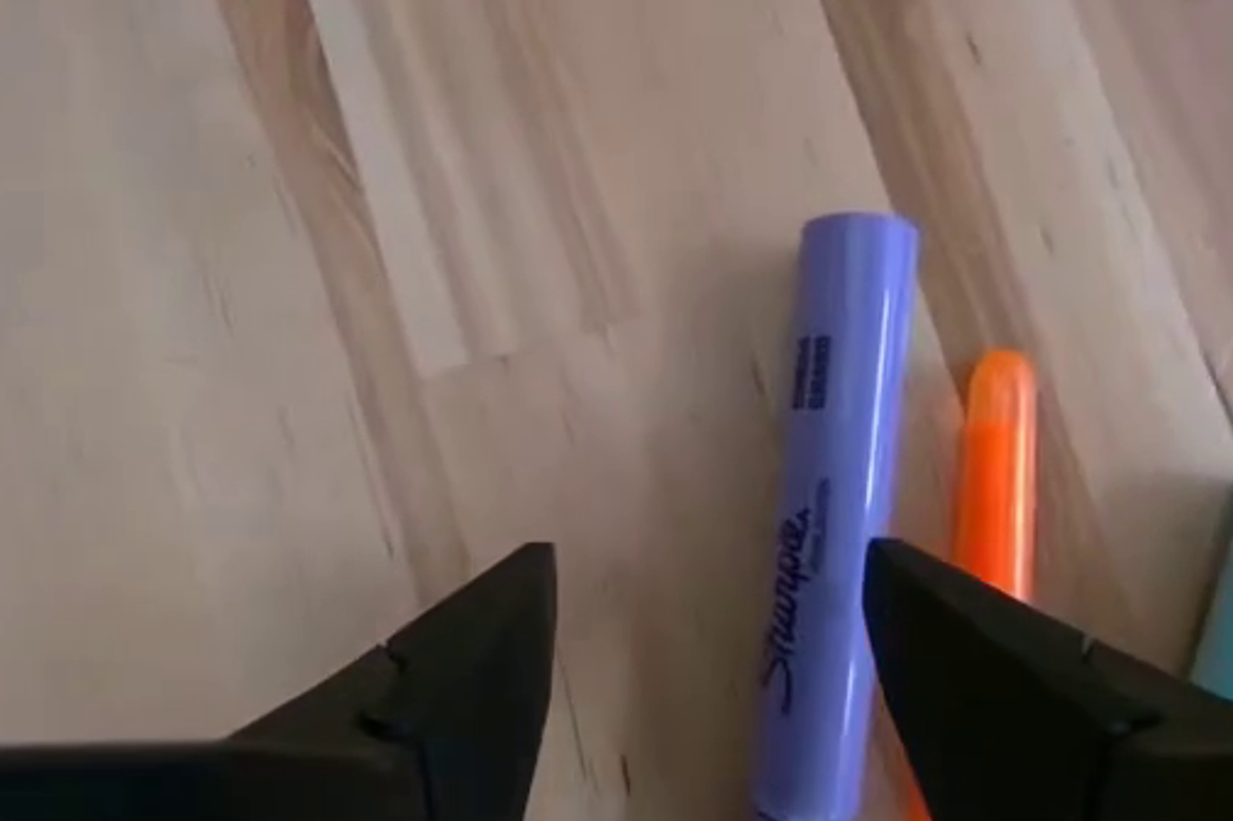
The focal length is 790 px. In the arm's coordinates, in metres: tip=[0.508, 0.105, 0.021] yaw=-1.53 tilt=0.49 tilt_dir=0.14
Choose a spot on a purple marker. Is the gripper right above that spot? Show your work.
Purple marker: at (828, 533)
Spot straight below the gripper: (715, 565)
Error right in the image ≈ 0.016 m
Error up in the image ≈ 0.005 m
Image right, in the arm's axes = (cos(yaw), sin(yaw)) = (cos(-1.53), sin(-1.53)) = (0.041, -0.999)
Image up, in the arm's axes = (-sin(yaw), cos(yaw)) = (0.999, 0.041)
Move = error right × image right + error up × image up = 0.016 × (0.041, -0.999) + 0.005 × (0.999, 0.041) = (0.006, -0.016) m
New position = tip + move = (0.508, 0.105) + (0.006, -0.016) = (0.514, 0.089) m
Length of the move = √(0.006² + (-0.016)²) = 0.017 m
Lined up (within 0.02 m)? 0.017 < 0.02, so yes
